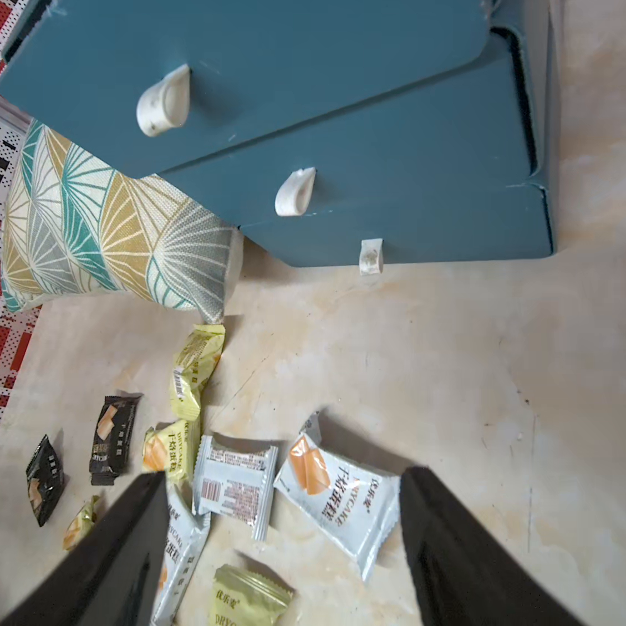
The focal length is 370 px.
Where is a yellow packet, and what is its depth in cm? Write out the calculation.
Position in the image: (250, 601)
Endpoints: (213, 594), (288, 604)
Size in pixels = sqrt((288 - 213)^2 + (604 - 594)^2) = 76 px
Physical size ≈ 4.8 cm
Depth = focal length * physical size / size in pixels = 370 * 4.8 / 76 = 23.4 cm
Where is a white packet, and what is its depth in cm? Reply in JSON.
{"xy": [232, 477], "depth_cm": 27.2}
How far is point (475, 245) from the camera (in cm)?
21.6
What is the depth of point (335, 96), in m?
0.13
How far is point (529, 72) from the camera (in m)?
0.11
